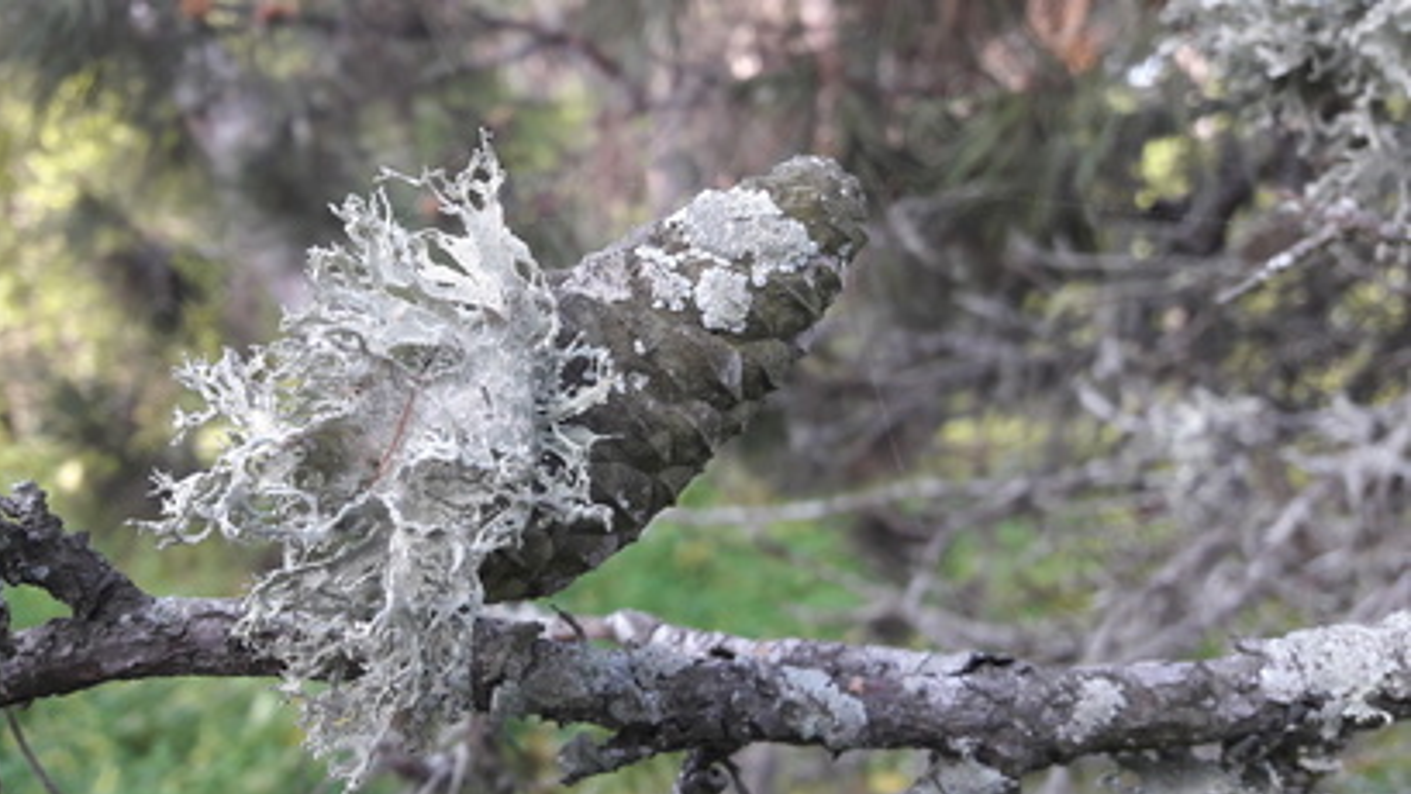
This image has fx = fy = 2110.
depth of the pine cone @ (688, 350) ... 0.270 m
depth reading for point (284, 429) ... 0.254 m
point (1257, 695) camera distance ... 0.307 m
